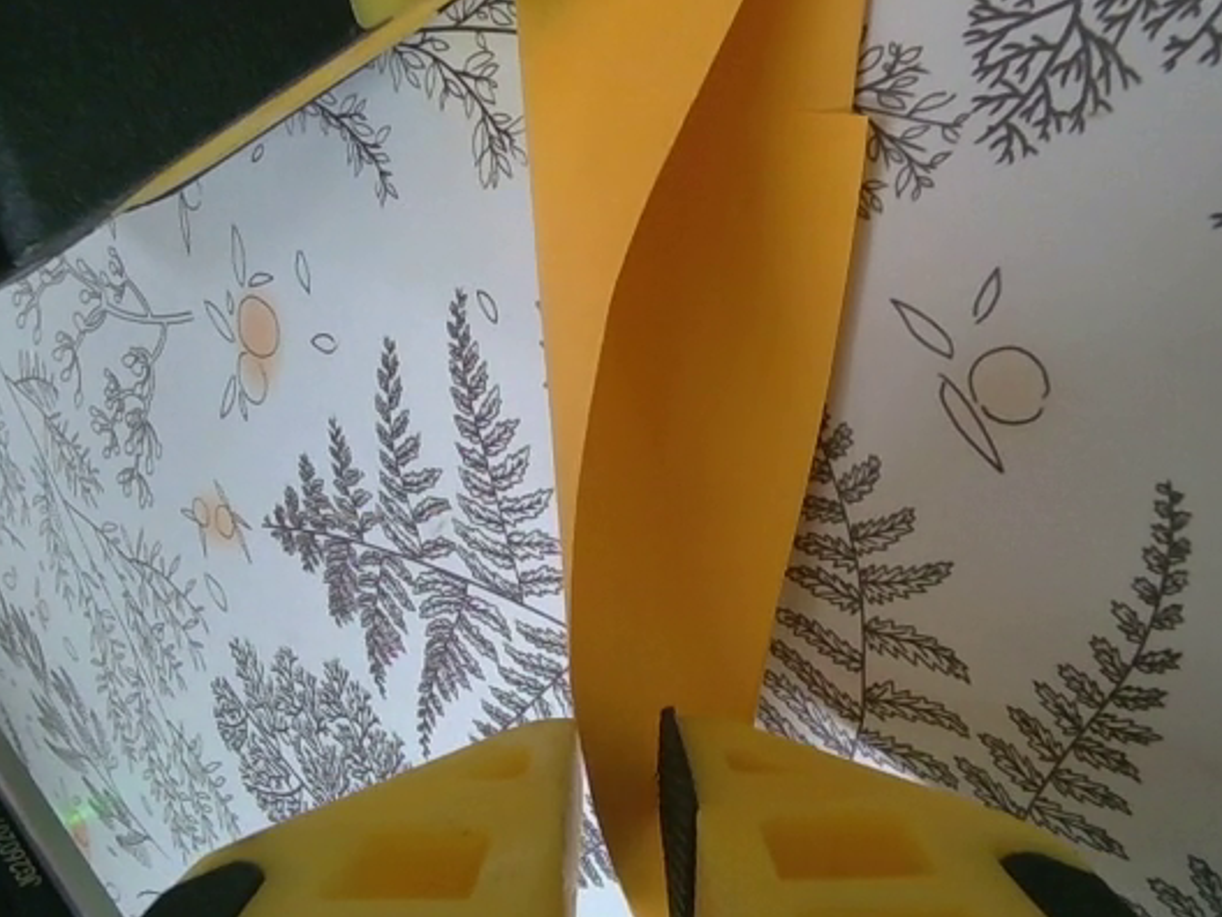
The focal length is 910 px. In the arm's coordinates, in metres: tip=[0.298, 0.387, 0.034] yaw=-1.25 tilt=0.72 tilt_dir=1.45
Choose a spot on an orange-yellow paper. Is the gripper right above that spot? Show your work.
Orange-yellow paper: at (693, 17)
Spot straight below the gripper: (626, 755)
Offset right in the image ~ 0.002 m
Offset up in the image ~ 0.074 m
Image right, in the arm's axes = (cos(yaw), sin(yaw)) = (cos(-1.25), sin(-1.25)) = (0.315, -0.949)
Image up, in the arm's axes = (-sin(yaw), cos(yaw)) = (0.949, 0.315)
Move = offset right * image right + offset up * image up = 0.002 * (0.315, -0.949) + 0.074 * (0.949, 0.315) = (0.071, 0.021) m
New position = tip + move = (0.298, 0.387) + (0.071, 0.021) = (0.369, 0.408) m
Length of the move = sqrt(0.071**2 + 0.021**2) = 0.074 m
Lined up (within 0.02 m)? 0.074 >= 0.02, so no
